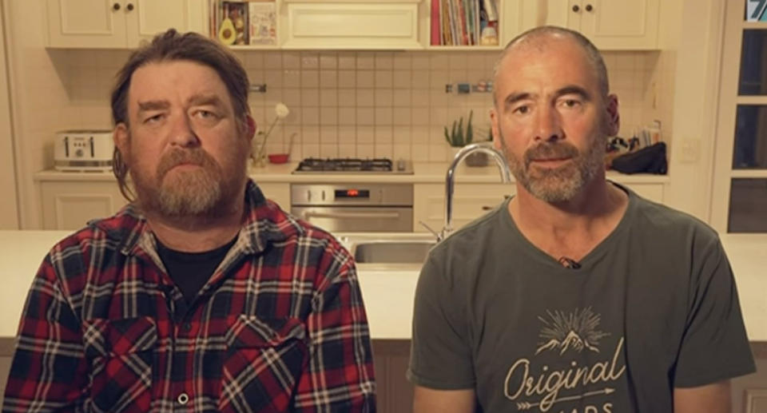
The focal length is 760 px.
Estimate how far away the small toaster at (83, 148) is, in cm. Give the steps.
Edge pixels: (53, 150), (114, 150)
Real size ~ 29.6 cm
Size in the image = 114 - 53 = 61 px
Distance from the camera = focal length * real size / size in the image = 760 * 29.6 / 61 = 368.8 cm
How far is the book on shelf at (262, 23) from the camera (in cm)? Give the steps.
Edge pixels: (262, 1), (263, 45)
Real size ~ 21.9 cm
Size in the image = sqrt((263 - 262)**2 + (45 - 1)**2) = 44 px
Distance from the camera = focal length * real size / size in the image = 760 * 21.9 / 44 = 378.3 cm
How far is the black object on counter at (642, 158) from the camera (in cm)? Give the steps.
Edge pixels: (611, 162), (667, 162)
Real size ~ 27.0 cm
Size in the image = 667 - 611 = 56 px
Distance from the camera = focal length * real size / size in the image = 760 * 27.0 / 56 = 366.4 cm
